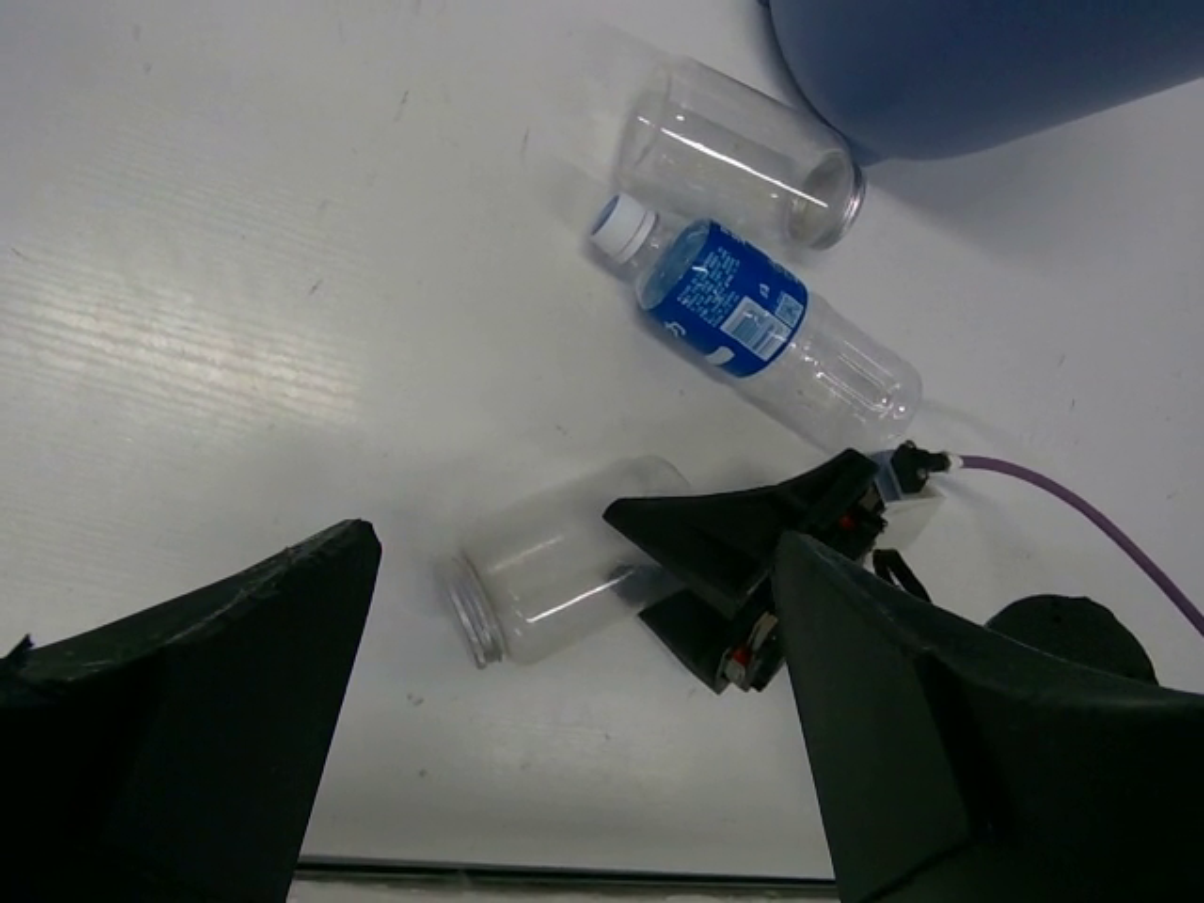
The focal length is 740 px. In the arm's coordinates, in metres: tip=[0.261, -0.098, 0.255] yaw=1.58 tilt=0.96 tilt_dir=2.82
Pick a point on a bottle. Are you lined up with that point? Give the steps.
Bottle: pixel (792, 356)
Going straight down, the gripper lands at: (390, 490)
Gap right in the picture ≈ 0.200 m
Gap up in the picture ≈ 0.071 m
Picture right, in the arm's axes = (cos(yaw), sin(yaw)) = (cos(1.58), sin(1.58)) = (-0.009, 1.000)
Picture up, in the arm's axes = (-sin(yaw), cos(yaw)) = (-1.000, -0.009)
Move = gap right * picture right + gap up * picture up = 0.200 * (-0.009, 1.000) + 0.071 * (-1.000, -0.009) = (-0.073, 0.199) m
Target = tip + move = (0.261, -0.098) + (-0.073, 0.199) = (0.188, 0.101) m
Length of the move = sqrt((-0.073)^2 + 0.199^2) = 0.212 m
Lined up (within 0.02 m)? 0.212 >= 0.02, so no
